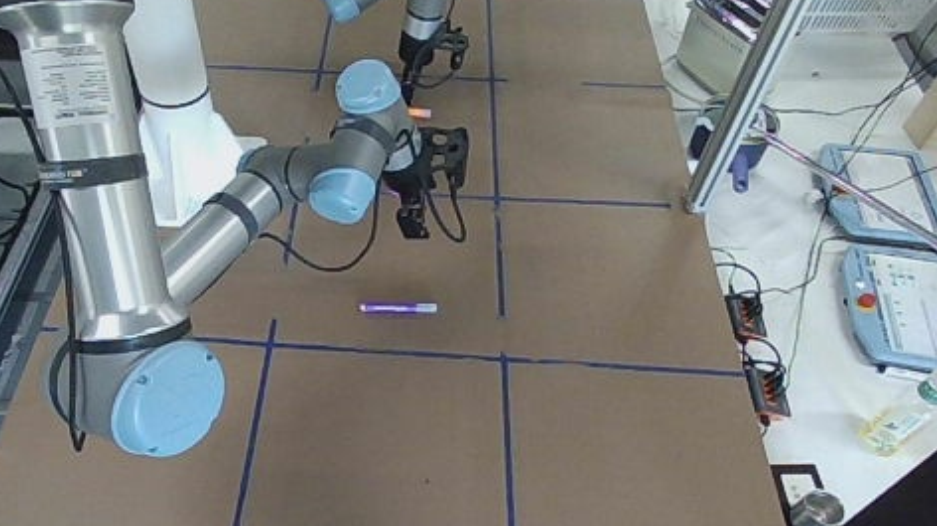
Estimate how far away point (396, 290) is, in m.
1.328
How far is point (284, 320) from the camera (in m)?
1.288
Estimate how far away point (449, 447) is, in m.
1.141
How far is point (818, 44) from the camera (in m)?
1.969
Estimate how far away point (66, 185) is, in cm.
63.6
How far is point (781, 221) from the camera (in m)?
1.578
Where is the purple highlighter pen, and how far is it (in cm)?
(370, 306), 129.5 cm
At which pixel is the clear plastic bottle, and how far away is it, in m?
(882, 433), 1.230 m
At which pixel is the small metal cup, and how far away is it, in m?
(816, 515), 1.085 m
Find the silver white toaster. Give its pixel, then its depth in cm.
(721, 24), 174.1 cm
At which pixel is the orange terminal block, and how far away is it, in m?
(765, 382), 1.287 m
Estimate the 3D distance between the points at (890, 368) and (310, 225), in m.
1.105
